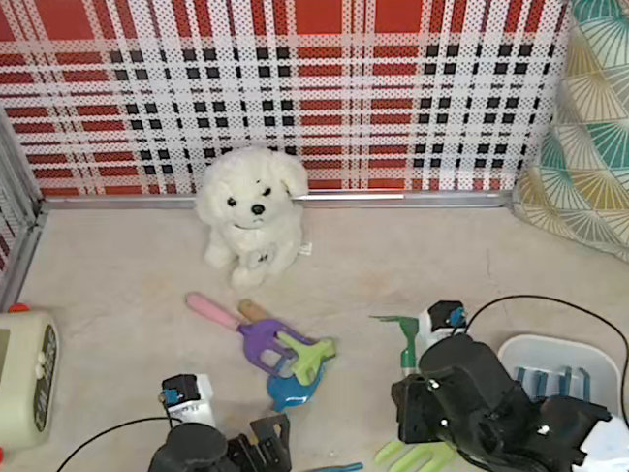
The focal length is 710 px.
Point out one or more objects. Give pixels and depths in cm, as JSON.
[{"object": "purple rake pink handle", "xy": [265, 347], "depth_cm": 103.8}, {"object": "white plush dog toy", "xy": [248, 200], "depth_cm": 98.8}]
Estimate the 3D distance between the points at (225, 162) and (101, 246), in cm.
32.5
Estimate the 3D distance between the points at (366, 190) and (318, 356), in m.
0.403
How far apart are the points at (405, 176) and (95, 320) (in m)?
0.586
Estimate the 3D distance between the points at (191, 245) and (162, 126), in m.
0.206
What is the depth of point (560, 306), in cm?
74.2
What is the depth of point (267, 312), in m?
1.085
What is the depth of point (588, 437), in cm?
57.3
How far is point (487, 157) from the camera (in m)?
1.251
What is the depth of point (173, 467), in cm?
62.4
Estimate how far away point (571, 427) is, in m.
0.589
